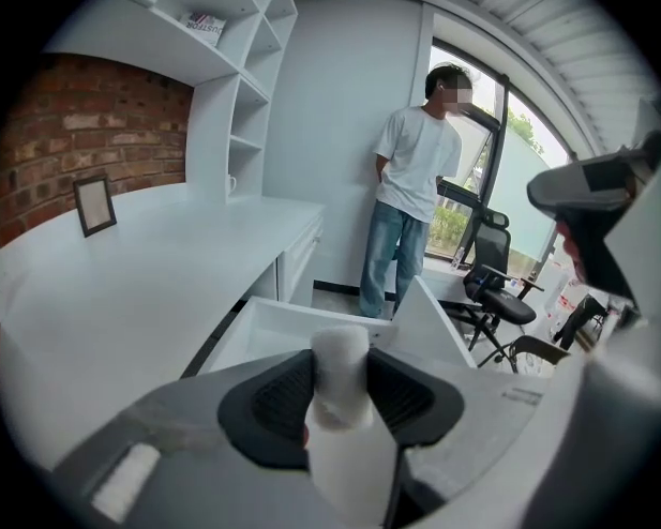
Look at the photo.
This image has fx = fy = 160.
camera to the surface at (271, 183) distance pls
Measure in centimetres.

101.9 cm.

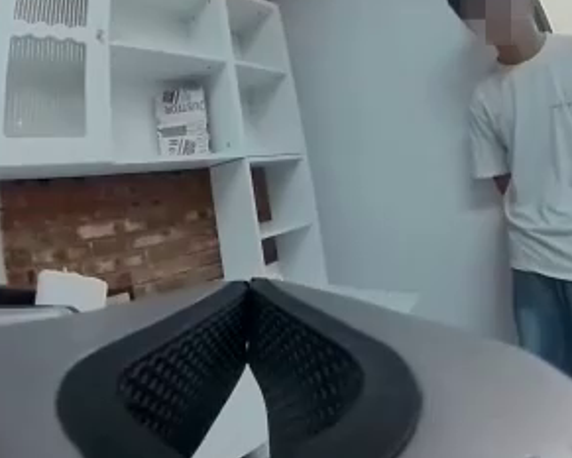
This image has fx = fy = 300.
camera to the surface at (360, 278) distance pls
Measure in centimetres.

138.3 cm.

